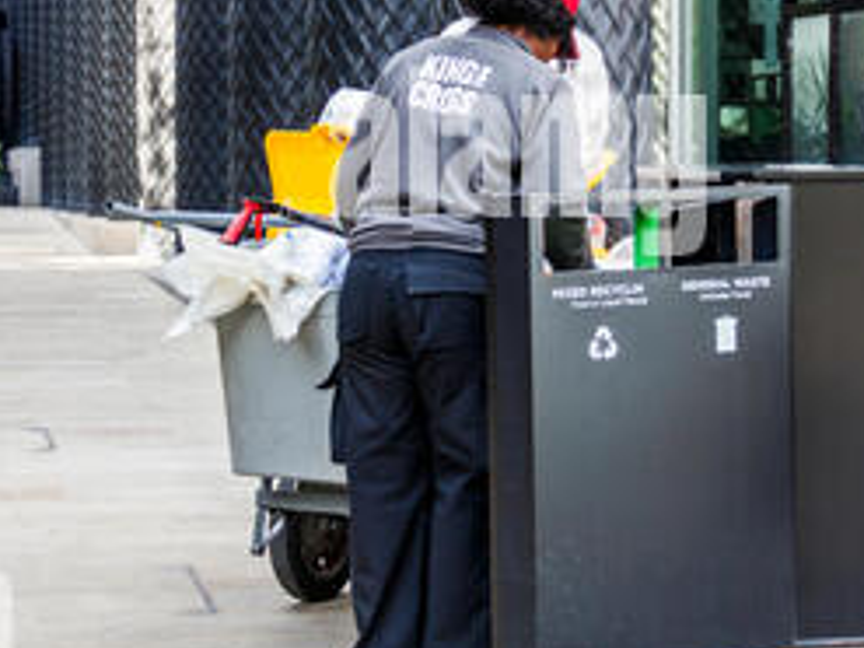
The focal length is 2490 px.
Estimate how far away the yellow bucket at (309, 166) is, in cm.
712.5
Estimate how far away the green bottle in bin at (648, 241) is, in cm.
598.8
